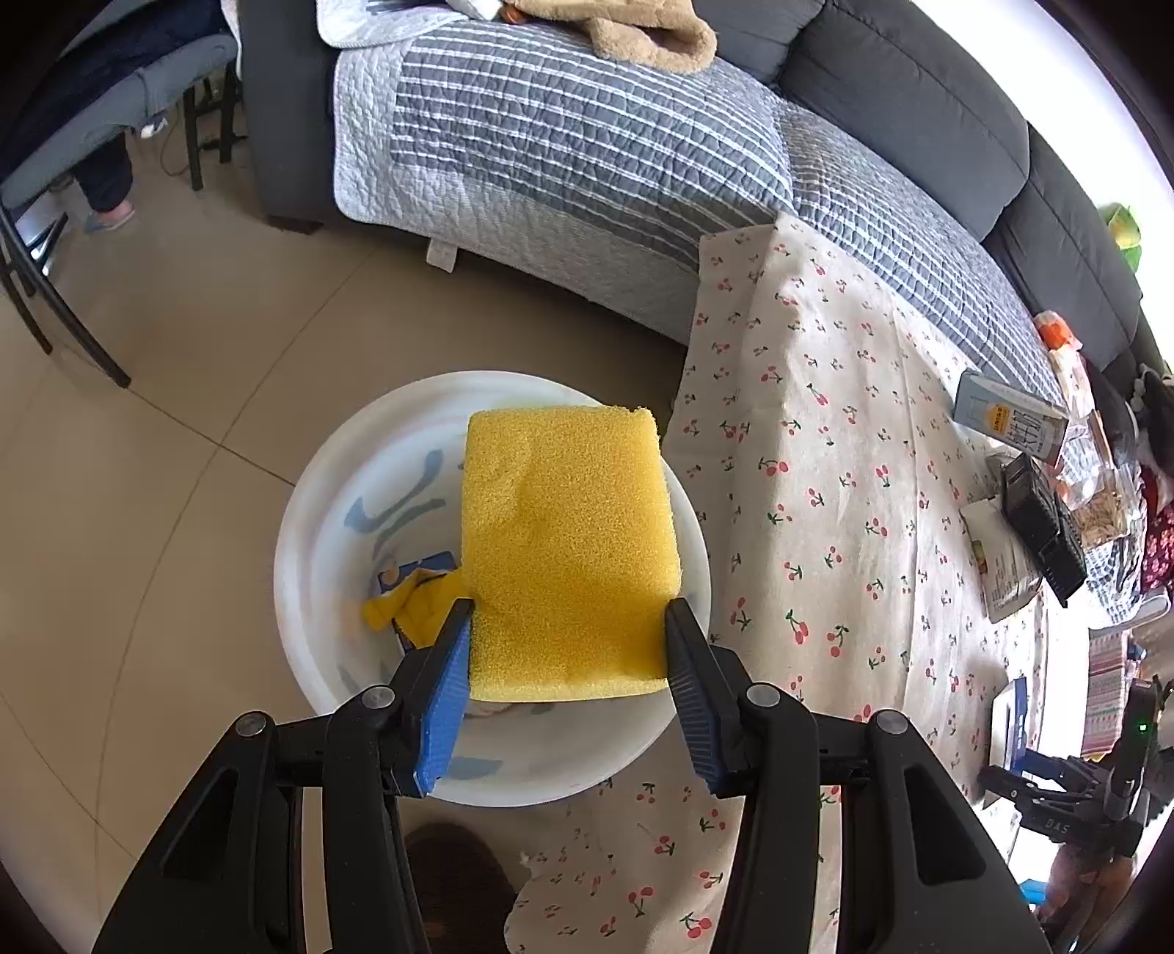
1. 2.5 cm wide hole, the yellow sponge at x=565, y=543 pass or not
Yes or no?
no
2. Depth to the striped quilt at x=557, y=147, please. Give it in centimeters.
It's about 37.0 cm away.
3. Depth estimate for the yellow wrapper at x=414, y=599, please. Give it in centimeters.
The depth is 29.2 cm.
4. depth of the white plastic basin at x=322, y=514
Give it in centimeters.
Its depth is about 17.3 cm.
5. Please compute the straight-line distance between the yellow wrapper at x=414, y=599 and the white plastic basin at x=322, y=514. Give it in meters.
approx 0.134 m
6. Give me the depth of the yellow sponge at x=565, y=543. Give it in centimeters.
11.0 cm, roughly.
